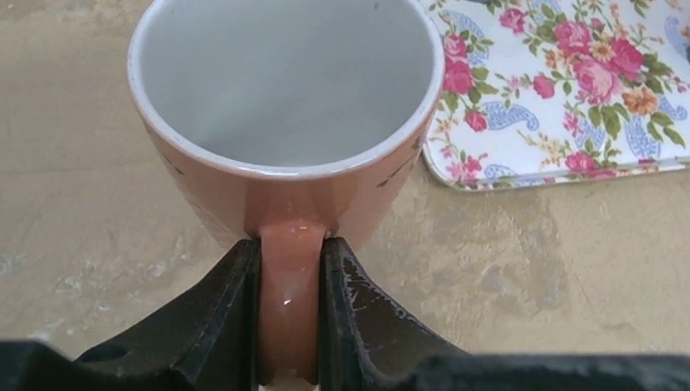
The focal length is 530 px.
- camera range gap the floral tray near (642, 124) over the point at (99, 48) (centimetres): 5.2
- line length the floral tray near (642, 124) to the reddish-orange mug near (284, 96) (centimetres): 25.2
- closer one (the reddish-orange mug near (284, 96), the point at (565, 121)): reddish-orange mug near (284, 96)
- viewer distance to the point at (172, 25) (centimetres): 14.3
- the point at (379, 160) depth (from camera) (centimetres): 12.1
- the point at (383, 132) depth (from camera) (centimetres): 16.7
